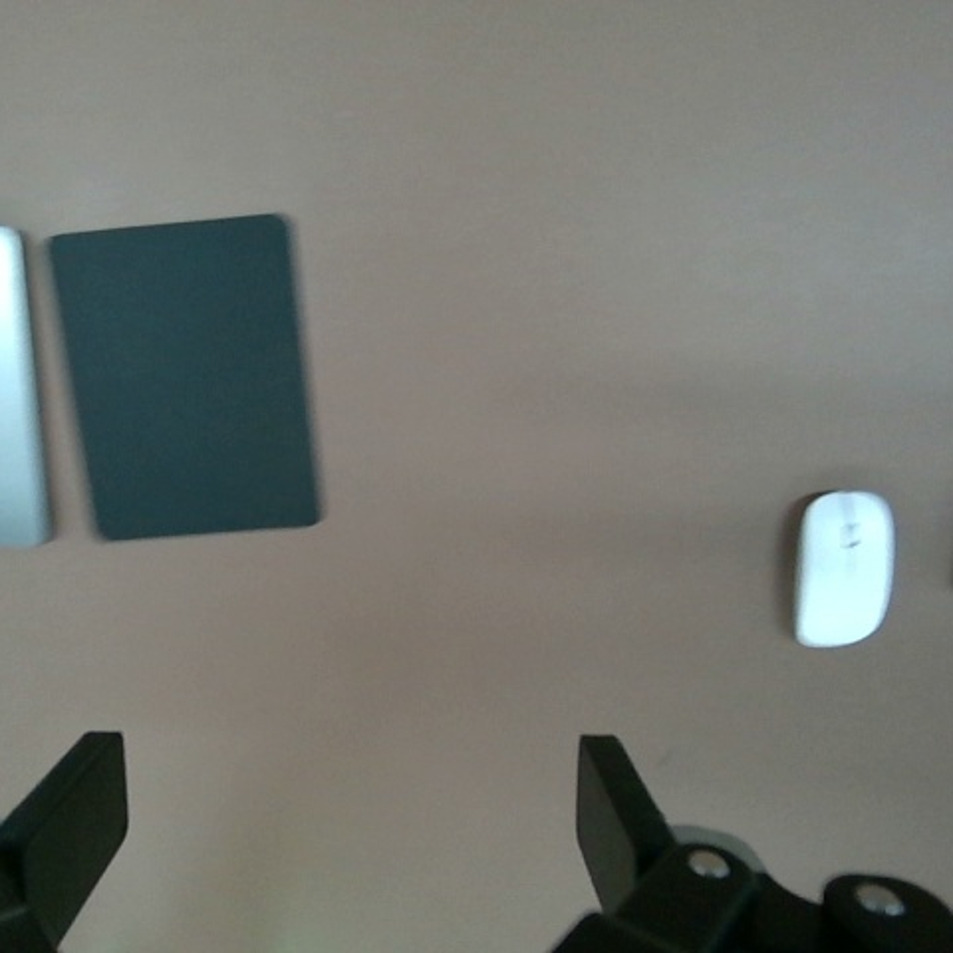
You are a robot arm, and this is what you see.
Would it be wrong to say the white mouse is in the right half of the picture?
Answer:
No.
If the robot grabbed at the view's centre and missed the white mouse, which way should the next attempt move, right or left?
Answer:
Right.
